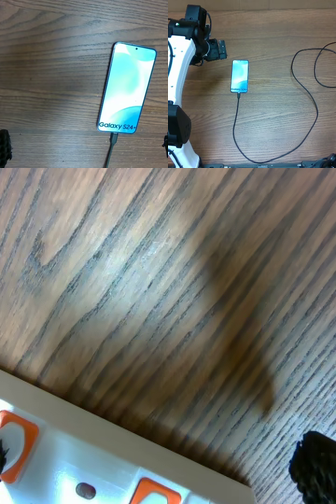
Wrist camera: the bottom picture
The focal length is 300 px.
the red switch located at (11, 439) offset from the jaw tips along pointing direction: 0.007 m
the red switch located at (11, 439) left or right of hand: left
